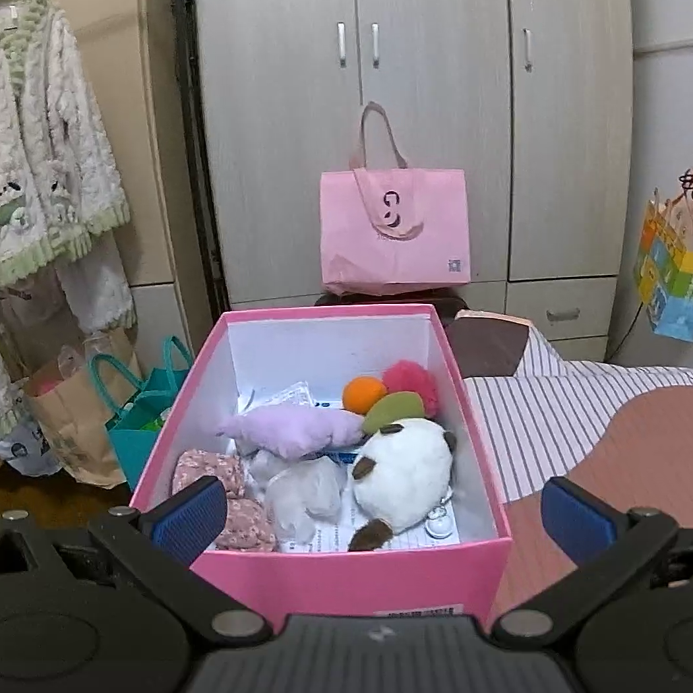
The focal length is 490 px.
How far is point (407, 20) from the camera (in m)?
0.88
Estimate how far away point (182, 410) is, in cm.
33.7
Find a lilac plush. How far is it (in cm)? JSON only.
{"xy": [287, 430], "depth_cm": 35.5}
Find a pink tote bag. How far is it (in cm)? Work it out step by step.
Position in the image: (393, 228)
Edge pixels: (320, 201), (466, 194)
Size in the image = √((466 − 320)² + (201 − 194)²) = 146 px
Actual size ≈ 31.3 cm
Distance from the camera = focal length × actual size / size in the image = 490 × 31.3 / 146 = 105.0 cm
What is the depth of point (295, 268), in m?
1.15
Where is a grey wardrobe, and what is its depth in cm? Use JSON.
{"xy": [499, 67], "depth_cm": 95.4}
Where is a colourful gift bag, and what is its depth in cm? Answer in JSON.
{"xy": [678, 273], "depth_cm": 79.9}
